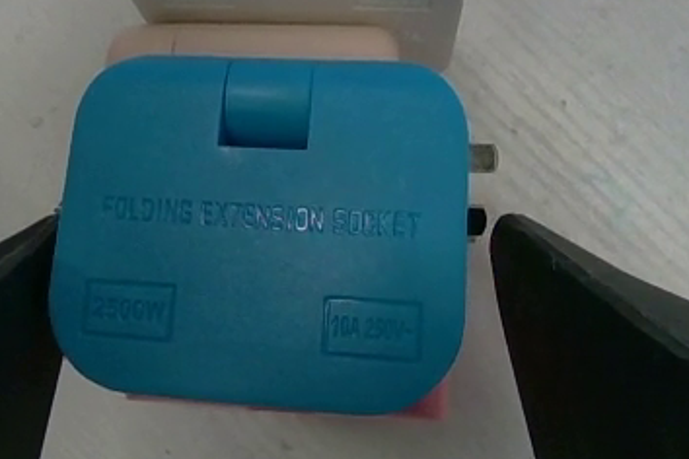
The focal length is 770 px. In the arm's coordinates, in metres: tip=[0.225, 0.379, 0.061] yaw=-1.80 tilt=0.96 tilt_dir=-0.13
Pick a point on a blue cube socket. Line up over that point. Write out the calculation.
Blue cube socket: pixel (261, 242)
Where the gripper would land: (284, 234)
Gap right in the image ≈ 0.002 m
Gap up in the image ≈ 0.000 m
Image right, in the arm's axes = (cos(yaw), sin(yaw)) = (cos(-1.80), sin(-1.80)) = (-0.227, -0.974)
Image up, in the arm's axes = (-sin(yaw), cos(yaw)) = (0.974, -0.227)
Move = gap right · image right + gap up · image up = 0.002 · (-0.227, -0.974) + 0.000 · (0.974, -0.227) = (0.000, -0.002) m
New position = tip + move = (0.225, 0.379) + (0.000, -0.002) = (0.225, 0.377) m
Length of the move = √(0.000² + (-0.002)²) = 0.002 m
Lined up before the move (within 0.02 m)? 0.002 < 0.02, so yes
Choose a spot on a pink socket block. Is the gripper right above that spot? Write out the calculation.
Pink socket block: pixel (261, 41)
Where the gripper would land: (284, 234)
Gap right in the image ≈ -0.002 m
Gap up in the image ≈ 0.035 m
Image right, in the arm's axes = (cos(yaw), sin(yaw)) = (cos(-1.80), sin(-1.80)) = (-0.227, -0.974)
Image up, in the arm's axes = (-sin(yaw), cos(yaw)) = (0.974, -0.227)
Move = gap right · image right + gap up · image up = -0.002 · (-0.227, -0.974) + 0.035 · (0.974, -0.227) = (0.035, -0.006) m
New position = tip + move = (0.225, 0.379) + (0.035, -0.006) = (0.260, 0.373) m
Length of the move = √(0.035² + (-0.006)²) = 0.036 m
Lined up (within 0.02 m)? 0.036 ≥ 0.02, so no
